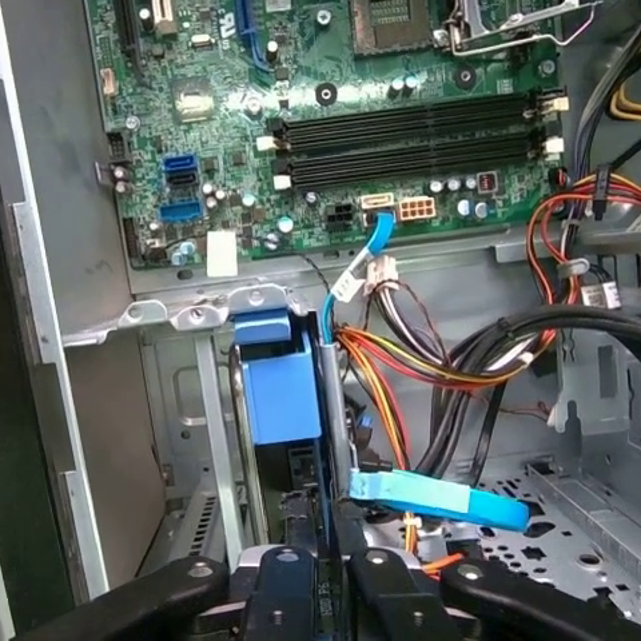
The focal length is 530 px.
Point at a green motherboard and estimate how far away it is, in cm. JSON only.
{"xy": [269, 120], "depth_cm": 26.7}
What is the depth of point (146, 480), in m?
0.282
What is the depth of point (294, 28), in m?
0.281
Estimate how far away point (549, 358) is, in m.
0.312
